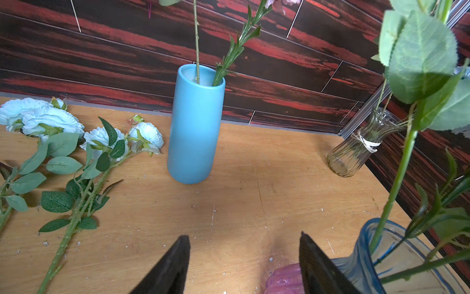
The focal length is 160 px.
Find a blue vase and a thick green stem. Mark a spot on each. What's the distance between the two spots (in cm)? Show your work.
Blue vase: pixel (198, 102), depth ≈ 24.5 cm
Thick green stem: pixel (412, 134), depth ≈ 13.9 cm
Difference in the image plane ≈ 21.4 cm
Depth difference = 24.5 - 13.9 = 10.6 cm
Total distance = √(difference in the image plane² + depth difference²) = √(21.4² + 10.6²) = 23.9 cm
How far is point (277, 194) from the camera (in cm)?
42.3
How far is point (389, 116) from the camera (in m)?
0.471
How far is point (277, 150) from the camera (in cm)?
54.0
